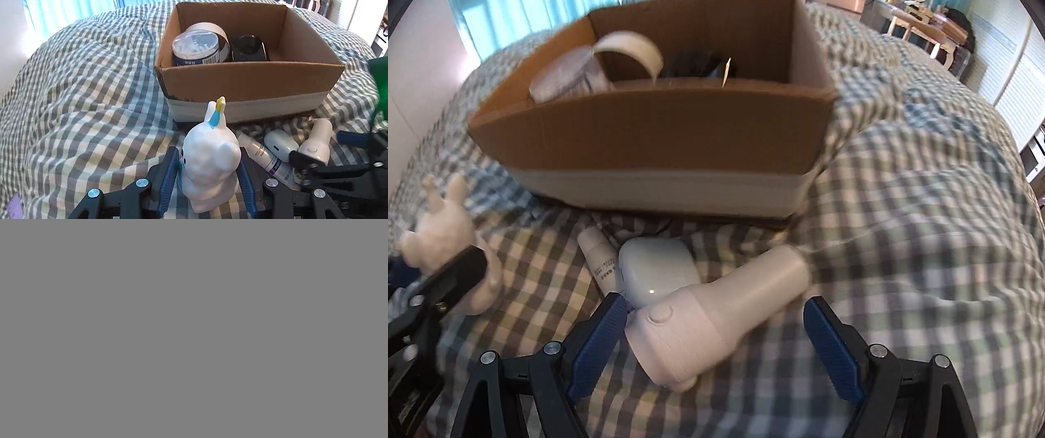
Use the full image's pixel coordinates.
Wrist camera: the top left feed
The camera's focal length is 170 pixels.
Question: Of the two, the white bunny figurine at 211,157 and the checked bedspread at 77,100, which one is farther back?
Answer: The checked bedspread is the more distant one.

Question: The white bunny figurine at 211,157: how wide?
Answer: Probably around 3.4cm.

Question: Tell me the distance from the camera to the cardboard box at 247,84.
Answer: 15.6cm, roughly.

